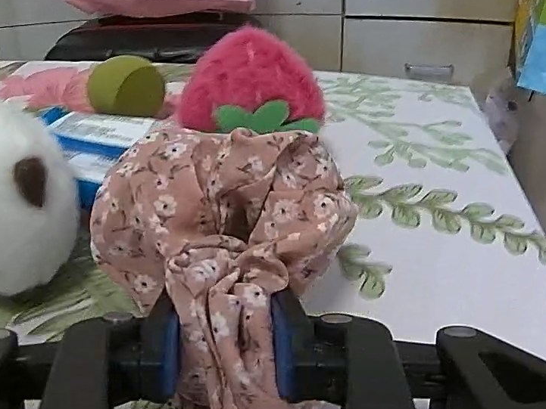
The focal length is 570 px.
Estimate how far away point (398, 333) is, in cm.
17.8
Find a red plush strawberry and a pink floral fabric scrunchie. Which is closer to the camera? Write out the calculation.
Red plush strawberry: at (251, 84), depth ≈ 23.0 cm
Pink floral fabric scrunchie: at (224, 209), depth ≈ 13.4 cm
Compare the depths: 13.4 < 23.0
Answer: pink floral fabric scrunchie
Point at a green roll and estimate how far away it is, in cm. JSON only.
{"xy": [126, 85], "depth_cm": 29.7}
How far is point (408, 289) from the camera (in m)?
0.196
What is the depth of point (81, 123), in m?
0.280
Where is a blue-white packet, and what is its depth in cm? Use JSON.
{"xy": [95, 137], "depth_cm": 26.7}
